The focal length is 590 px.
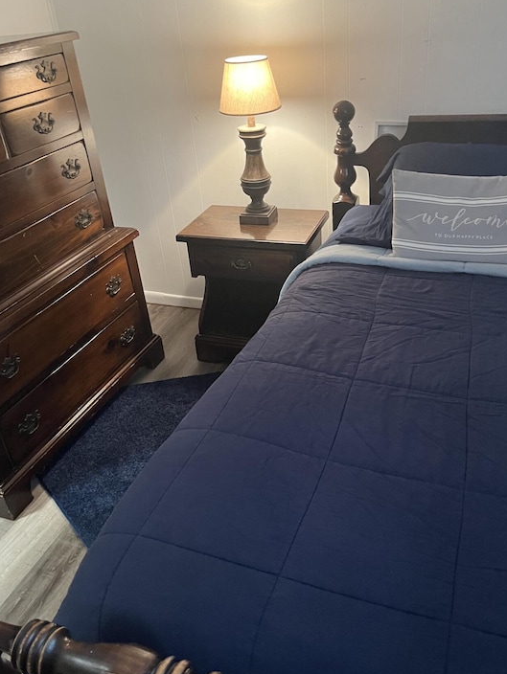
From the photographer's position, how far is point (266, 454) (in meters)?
1.18

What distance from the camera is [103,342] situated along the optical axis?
235 centimetres

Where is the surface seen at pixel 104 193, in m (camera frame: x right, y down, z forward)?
(-0.59, -0.57, 2.33)

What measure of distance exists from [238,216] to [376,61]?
82 cm

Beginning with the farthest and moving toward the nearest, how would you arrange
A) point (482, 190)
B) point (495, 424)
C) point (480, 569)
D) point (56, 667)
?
point (482, 190) > point (495, 424) > point (480, 569) > point (56, 667)

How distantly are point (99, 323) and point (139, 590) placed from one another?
58.2 inches

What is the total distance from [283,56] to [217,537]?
6.48 ft

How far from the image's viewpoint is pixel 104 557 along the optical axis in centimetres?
106

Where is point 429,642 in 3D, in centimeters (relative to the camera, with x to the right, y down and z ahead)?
(24, 42, 83)

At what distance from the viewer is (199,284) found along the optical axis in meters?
3.03

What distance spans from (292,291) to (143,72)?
1.40 metres

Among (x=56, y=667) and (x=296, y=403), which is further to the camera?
(x=296, y=403)

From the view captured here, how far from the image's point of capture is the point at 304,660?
0.86 meters

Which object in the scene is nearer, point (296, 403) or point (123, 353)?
point (296, 403)

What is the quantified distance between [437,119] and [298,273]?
80cm

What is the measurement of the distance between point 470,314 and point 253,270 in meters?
1.02

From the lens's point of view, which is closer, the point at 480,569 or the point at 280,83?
the point at 480,569

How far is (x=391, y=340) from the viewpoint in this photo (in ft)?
4.94

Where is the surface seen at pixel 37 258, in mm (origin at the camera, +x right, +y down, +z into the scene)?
(-733, -266, 2017)

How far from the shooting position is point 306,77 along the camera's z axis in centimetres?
234

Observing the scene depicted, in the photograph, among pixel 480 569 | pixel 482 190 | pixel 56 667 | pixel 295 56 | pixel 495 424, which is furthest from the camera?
pixel 295 56

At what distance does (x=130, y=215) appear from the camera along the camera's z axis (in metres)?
2.99

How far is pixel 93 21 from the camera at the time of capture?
2563mm
